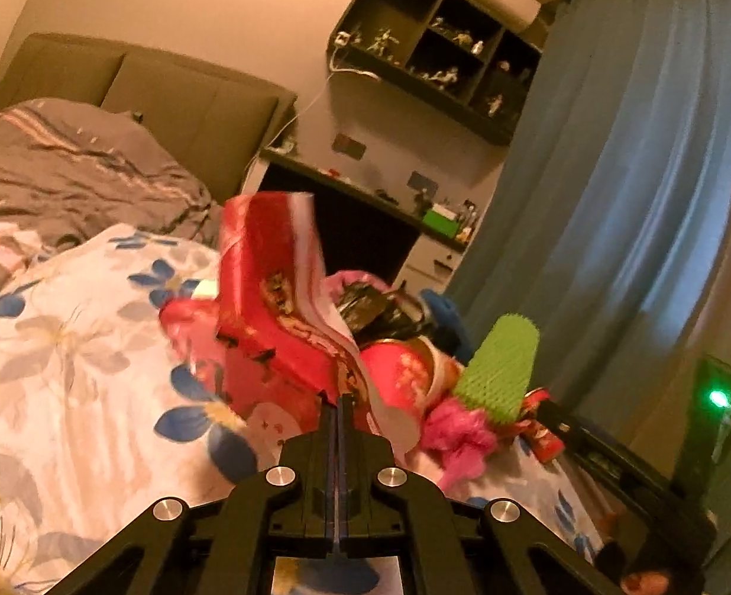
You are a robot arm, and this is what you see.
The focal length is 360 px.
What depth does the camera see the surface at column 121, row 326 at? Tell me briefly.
24.1 centimeters from the camera.
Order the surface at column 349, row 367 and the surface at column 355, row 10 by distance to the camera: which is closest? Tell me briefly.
Should be the surface at column 349, row 367.
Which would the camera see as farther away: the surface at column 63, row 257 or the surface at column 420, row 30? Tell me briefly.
My answer is the surface at column 420, row 30.
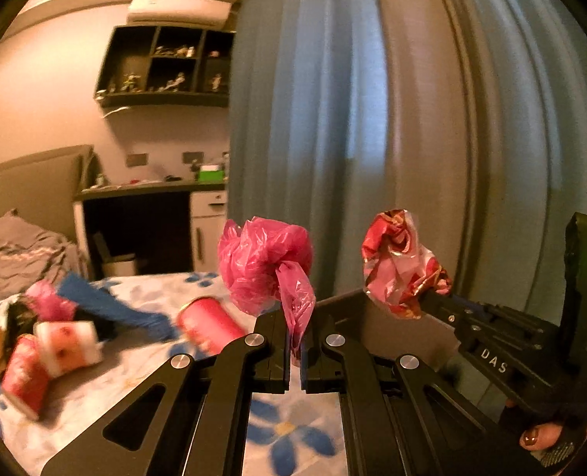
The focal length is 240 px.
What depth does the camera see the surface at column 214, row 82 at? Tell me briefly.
140.0 centimeters from the camera.
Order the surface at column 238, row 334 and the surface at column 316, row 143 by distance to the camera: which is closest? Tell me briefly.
Should be the surface at column 238, row 334.
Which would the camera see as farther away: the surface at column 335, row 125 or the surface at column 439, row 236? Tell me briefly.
My answer is the surface at column 335, row 125.
